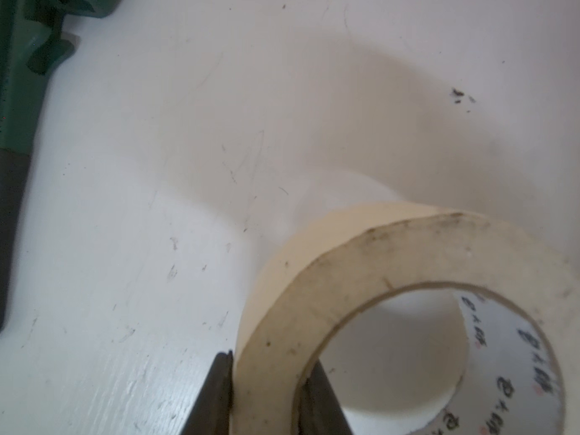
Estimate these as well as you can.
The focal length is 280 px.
From where the picture was taken, the point at (383, 366) is about 146 mm away.
The picture puts the point at (119, 306) at a depth of 147 mm.
Looking through the camera, the point at (148, 391) is about 148 mm away.
The point at (551, 152) has a depth from the camera of 143 mm.
The distance from the camera to the point at (182, 154) is 144 mm.
